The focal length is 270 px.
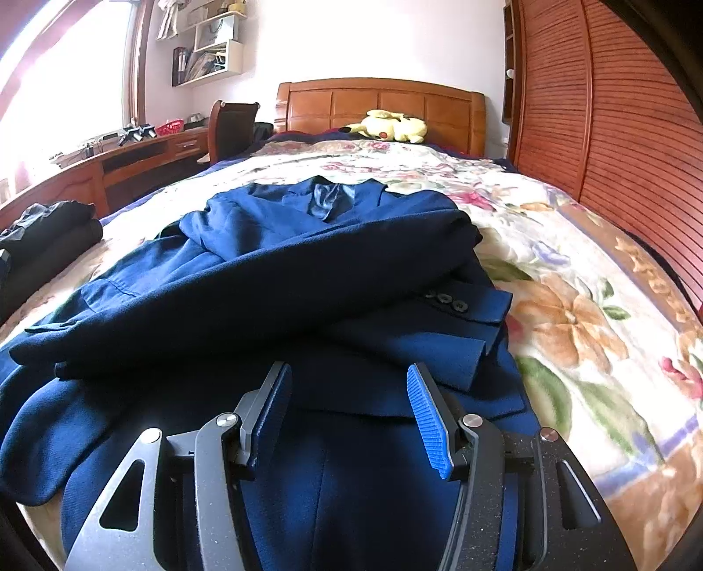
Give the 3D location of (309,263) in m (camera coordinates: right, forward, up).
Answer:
(-0.025, 0.162, 0.022)

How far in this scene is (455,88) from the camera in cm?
127.6

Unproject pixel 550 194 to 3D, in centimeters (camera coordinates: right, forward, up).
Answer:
(56.1, 55.9, 29.3)

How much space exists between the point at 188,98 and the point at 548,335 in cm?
259.0

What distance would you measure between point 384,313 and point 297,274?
72mm

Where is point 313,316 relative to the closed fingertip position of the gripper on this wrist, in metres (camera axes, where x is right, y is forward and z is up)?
(-0.025, 0.044, 0.026)

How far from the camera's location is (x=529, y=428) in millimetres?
123

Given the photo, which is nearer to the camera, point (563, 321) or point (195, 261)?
point (563, 321)

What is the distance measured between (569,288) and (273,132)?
6.200ft

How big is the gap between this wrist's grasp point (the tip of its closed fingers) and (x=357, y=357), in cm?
4.2

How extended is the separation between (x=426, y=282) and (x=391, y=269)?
0.04 m

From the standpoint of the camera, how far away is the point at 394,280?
19.8cm

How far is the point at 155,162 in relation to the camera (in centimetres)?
110.9

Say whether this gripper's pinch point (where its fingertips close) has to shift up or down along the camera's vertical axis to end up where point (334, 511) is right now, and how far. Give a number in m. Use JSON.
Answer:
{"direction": "down", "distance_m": 0.056}

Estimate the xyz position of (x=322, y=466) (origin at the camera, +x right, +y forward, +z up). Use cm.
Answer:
(-1.3, 11.0, -7.9)

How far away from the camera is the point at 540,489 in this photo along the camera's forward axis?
0.141 ft

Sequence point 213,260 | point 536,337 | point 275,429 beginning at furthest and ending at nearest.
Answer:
point 213,260 > point 536,337 > point 275,429

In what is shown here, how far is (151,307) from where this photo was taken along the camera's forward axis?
0.13 meters

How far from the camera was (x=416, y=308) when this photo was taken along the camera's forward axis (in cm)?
20.6

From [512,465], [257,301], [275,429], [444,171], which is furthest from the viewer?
[444,171]

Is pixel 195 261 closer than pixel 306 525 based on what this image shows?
No

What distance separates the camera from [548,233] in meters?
0.43

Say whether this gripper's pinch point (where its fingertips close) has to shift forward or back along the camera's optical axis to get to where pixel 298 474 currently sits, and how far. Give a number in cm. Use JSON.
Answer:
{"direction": "back", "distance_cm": 2.4}

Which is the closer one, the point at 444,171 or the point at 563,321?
the point at 563,321

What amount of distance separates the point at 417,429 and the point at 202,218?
1.288ft

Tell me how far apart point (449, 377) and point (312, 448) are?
86mm

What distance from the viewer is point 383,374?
0.528ft
